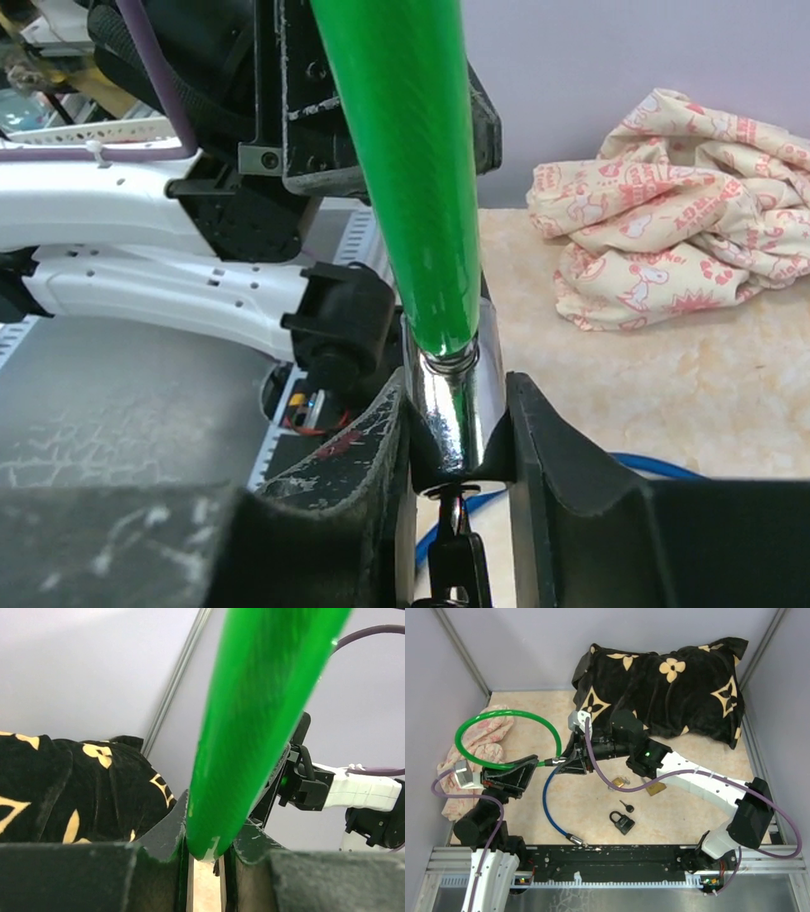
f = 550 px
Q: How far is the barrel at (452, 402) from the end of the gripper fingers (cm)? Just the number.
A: 3.3
